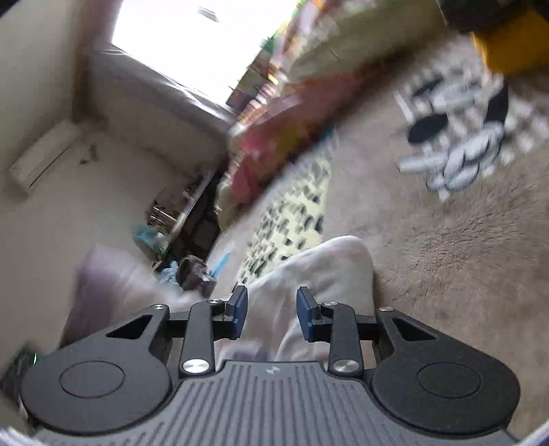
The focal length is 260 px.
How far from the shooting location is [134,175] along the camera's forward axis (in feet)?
6.854

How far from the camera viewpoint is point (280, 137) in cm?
71.8

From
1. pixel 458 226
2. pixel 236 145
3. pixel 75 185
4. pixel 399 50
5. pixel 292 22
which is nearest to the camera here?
pixel 458 226

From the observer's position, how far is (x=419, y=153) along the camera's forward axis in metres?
0.250

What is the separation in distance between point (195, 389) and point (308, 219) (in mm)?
388

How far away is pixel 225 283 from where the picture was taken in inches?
25.62

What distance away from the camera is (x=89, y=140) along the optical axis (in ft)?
6.306

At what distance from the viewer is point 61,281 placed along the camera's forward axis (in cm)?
142.2

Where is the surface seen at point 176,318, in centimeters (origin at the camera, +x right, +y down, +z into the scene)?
(-3.6, 3.2, 8.6)

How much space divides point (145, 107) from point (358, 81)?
2028 millimetres

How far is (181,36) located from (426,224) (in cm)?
199.0

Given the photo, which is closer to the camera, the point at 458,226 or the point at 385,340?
the point at 385,340

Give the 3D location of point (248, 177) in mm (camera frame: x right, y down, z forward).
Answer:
(-91, -193, 890)

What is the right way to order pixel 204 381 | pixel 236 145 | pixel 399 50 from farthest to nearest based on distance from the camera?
pixel 236 145
pixel 399 50
pixel 204 381

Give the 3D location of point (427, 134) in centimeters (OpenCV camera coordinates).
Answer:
(18.4, -11.8, 25.0)

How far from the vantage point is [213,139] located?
194.4cm

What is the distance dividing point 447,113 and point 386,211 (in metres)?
0.150

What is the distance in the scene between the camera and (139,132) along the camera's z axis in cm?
207.8

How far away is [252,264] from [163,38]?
189.4cm

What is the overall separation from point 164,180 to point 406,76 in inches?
89.83

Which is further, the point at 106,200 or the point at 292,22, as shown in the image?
the point at 106,200

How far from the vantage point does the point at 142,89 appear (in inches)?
61.97

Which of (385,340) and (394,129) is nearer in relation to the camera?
(385,340)
